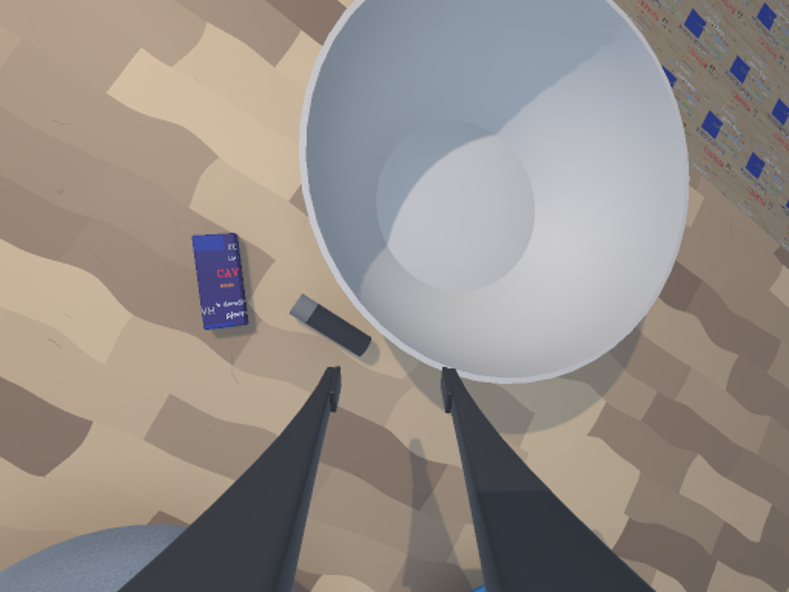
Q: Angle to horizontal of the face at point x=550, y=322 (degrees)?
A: Approximately 61°
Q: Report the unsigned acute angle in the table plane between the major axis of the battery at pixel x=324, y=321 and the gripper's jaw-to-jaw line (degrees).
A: Approximately 33°
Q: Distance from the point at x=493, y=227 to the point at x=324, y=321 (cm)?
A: Approximately 13.1 cm
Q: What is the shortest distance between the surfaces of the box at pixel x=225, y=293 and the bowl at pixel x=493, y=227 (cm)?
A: Approximately 5.8 cm
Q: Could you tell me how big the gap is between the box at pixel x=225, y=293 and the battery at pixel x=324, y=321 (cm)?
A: Approximately 2.4 cm
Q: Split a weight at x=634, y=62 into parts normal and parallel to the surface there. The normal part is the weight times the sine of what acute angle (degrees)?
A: Approximately 4°
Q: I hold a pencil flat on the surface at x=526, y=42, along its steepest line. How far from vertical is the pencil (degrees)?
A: Approximately 28°
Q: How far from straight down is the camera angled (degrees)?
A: Approximately 13°
